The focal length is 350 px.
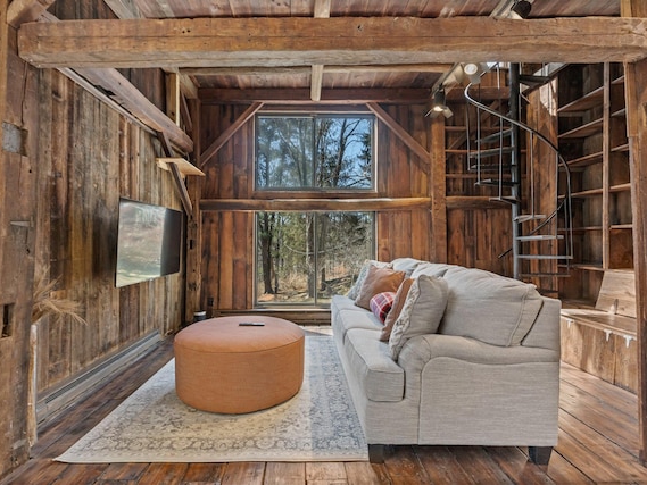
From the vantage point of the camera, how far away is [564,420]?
2327mm

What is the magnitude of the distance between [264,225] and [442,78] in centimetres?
293

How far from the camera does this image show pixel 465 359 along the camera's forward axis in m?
1.83

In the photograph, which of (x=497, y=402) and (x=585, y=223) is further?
(x=585, y=223)

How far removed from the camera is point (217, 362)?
2206 mm

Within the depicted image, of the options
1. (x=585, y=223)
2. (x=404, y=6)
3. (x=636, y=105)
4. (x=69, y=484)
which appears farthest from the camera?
(x=585, y=223)

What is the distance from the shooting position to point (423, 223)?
5037 mm

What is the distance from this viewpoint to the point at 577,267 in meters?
3.95

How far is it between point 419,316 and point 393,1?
266 centimetres

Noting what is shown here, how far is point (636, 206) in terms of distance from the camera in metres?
1.98

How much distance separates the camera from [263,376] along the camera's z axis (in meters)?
2.26

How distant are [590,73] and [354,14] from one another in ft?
9.58

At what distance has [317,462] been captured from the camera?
71.6 inches

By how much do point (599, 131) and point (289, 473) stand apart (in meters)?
4.72

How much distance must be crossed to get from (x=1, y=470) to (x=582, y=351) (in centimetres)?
415

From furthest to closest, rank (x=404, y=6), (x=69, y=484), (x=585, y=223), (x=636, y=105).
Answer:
(x=585, y=223) > (x=404, y=6) > (x=636, y=105) > (x=69, y=484)

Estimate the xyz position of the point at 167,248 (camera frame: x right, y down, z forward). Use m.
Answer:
(-1.62, 0.06, 3.60)

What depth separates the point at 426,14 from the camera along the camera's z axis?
323cm

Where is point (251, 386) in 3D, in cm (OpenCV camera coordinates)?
(-46, 92, 224)

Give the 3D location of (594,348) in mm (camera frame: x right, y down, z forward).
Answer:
(2308, 905, 3096)

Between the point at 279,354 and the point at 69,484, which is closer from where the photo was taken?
the point at 69,484

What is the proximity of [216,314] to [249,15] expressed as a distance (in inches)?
141

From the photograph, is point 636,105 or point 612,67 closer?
point 636,105
